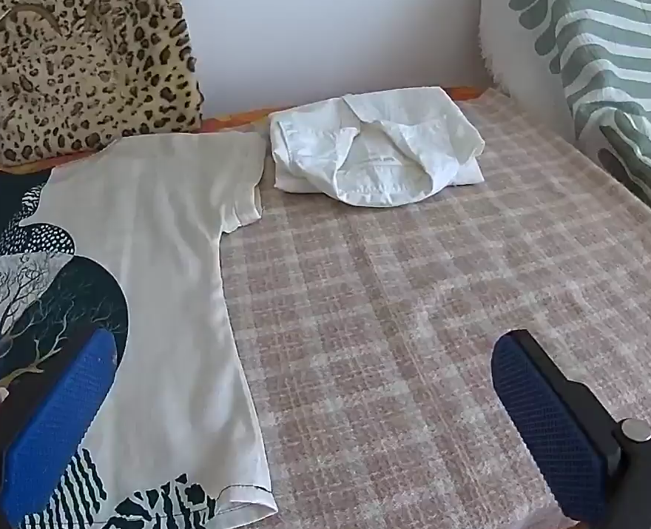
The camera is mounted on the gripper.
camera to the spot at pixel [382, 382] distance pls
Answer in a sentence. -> Seen from the camera, the spot at pixel [382, 382] lies at a depth of 29.2cm.
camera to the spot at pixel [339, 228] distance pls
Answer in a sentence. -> Seen from the camera, the spot at pixel [339, 228] lies at a depth of 42.8cm.
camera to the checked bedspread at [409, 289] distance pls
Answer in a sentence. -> Seen from the camera, the checked bedspread at [409, 289] lies at a depth of 35.8cm.
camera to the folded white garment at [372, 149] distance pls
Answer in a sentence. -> Seen from the camera, the folded white garment at [372, 149] lies at a depth of 47.6cm.
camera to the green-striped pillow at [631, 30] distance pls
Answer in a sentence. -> Seen from the camera, the green-striped pillow at [631, 30] lies at a depth of 57.1cm.
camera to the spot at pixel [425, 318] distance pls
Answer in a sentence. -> Seen from the camera, the spot at pixel [425, 318] lies at a depth of 33.3cm.
